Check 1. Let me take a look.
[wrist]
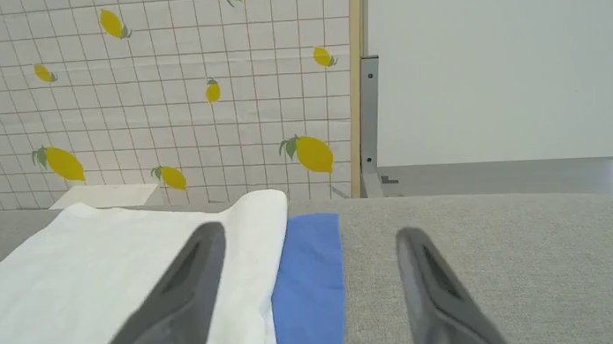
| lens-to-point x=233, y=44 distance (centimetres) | 88 |
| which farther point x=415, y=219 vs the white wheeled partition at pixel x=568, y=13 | white wheeled partition at pixel x=568, y=13 |
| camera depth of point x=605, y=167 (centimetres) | 123 |
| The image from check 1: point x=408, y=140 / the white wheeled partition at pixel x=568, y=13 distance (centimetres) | 44 |
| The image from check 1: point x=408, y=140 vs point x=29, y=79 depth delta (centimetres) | 21 |
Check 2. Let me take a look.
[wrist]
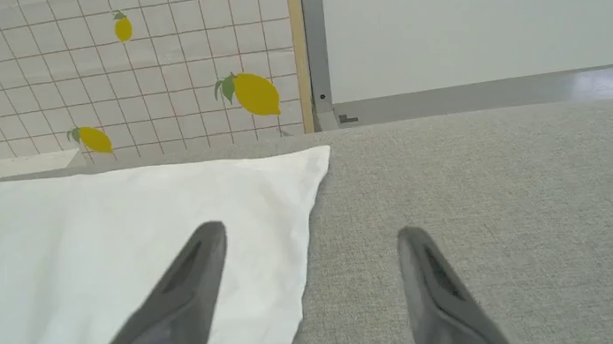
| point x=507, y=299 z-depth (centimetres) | 19 |
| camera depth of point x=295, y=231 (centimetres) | 24 |
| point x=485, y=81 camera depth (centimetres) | 105 |
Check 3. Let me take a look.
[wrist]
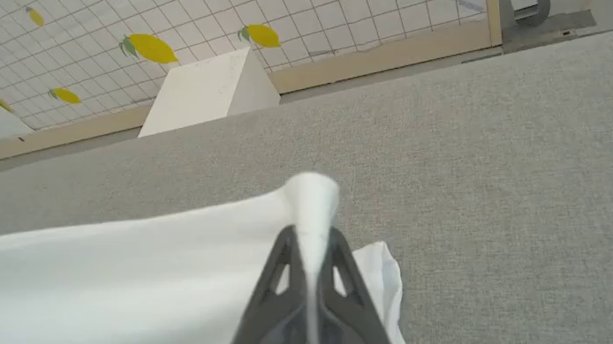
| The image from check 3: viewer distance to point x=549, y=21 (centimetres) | 82 |
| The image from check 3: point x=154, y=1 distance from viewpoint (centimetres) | 88 |
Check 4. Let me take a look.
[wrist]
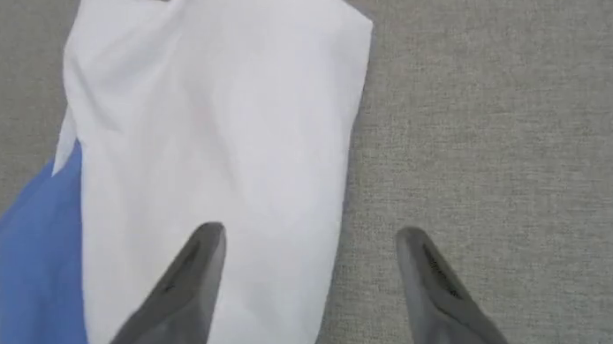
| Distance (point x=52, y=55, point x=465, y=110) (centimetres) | 24 |
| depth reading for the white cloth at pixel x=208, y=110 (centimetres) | 17 |
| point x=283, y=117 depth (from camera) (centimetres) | 17 |
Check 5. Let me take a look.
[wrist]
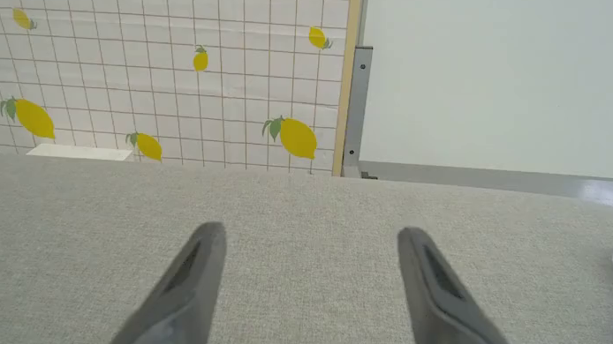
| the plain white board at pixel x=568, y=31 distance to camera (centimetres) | 100 |
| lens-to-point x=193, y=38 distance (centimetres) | 87 |
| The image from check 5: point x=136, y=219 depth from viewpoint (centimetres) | 34 |
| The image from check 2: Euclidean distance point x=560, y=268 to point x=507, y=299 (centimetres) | 3 |
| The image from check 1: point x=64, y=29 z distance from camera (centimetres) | 88 |
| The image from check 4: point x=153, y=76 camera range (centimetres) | 20 |
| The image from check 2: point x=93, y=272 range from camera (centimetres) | 22 |
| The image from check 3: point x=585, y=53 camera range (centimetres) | 30 |
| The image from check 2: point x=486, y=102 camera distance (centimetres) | 108 |
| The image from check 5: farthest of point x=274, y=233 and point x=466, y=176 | point x=466, y=176 |
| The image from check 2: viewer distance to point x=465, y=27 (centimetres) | 98 |
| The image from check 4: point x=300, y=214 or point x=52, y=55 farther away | point x=52, y=55 |
